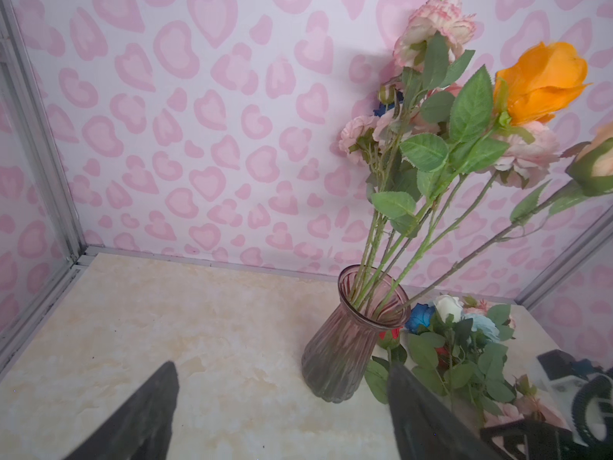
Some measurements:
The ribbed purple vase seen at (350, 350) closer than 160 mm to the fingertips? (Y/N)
N.
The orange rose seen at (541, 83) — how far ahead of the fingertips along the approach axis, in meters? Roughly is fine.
0.18 m.
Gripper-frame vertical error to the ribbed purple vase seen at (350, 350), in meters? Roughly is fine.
0.22 m down.
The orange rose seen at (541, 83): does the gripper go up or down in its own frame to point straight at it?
Up.
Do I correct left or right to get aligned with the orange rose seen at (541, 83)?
Right.
